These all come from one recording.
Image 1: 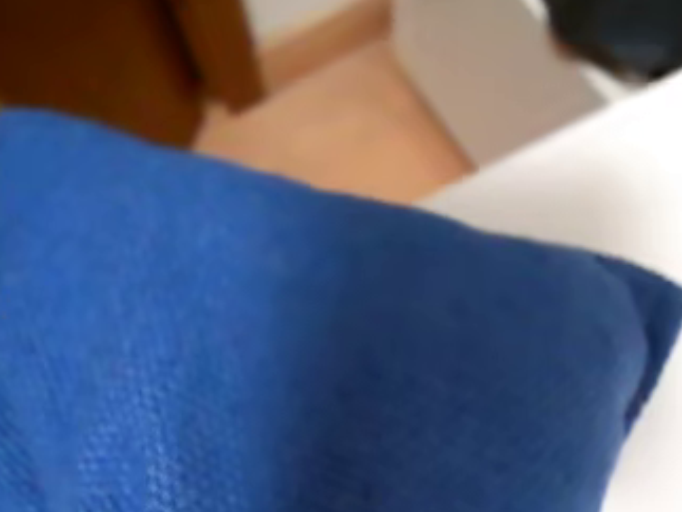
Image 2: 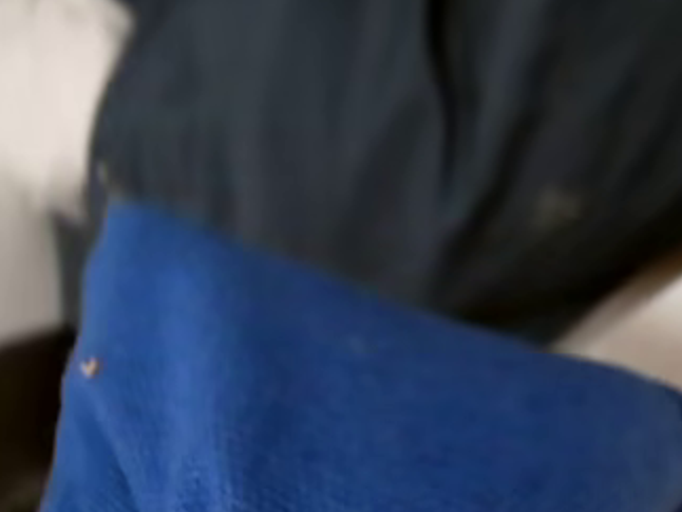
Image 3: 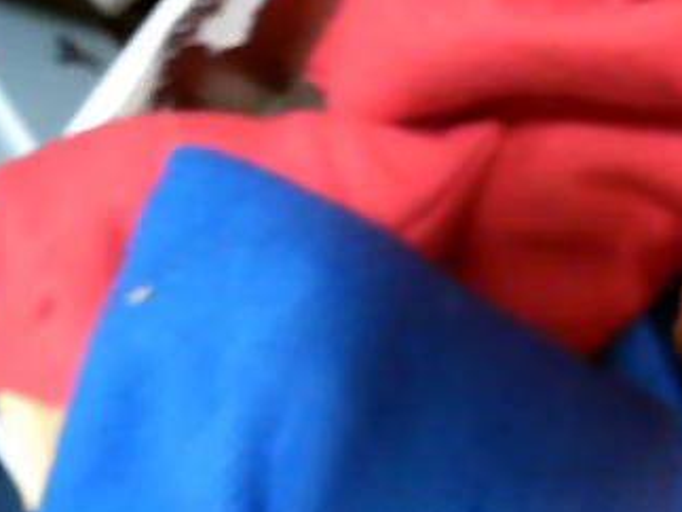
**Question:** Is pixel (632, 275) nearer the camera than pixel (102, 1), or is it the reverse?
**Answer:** Pixel (632, 275).

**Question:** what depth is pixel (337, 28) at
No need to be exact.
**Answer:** 137 millimeters.

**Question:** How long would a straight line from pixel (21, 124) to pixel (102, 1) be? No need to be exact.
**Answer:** 213 millimeters.

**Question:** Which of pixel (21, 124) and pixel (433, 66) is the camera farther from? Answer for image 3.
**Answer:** Pixel (21, 124).

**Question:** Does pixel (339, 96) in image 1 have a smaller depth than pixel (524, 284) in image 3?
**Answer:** No.

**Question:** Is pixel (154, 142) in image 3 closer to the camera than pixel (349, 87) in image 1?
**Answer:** Yes.

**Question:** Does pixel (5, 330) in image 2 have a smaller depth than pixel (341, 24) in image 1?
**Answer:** No.

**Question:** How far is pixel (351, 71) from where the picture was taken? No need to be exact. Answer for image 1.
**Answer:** 790 millimeters.

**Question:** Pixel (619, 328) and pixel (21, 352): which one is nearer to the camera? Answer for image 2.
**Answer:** Pixel (619, 328).

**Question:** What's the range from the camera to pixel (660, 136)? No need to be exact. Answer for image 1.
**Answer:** 107 millimeters.

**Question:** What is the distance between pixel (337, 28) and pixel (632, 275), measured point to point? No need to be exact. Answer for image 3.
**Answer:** 68 millimeters.

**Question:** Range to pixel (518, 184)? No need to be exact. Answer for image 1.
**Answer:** 105 millimeters.

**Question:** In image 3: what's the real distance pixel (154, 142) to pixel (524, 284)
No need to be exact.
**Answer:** 70 millimeters.

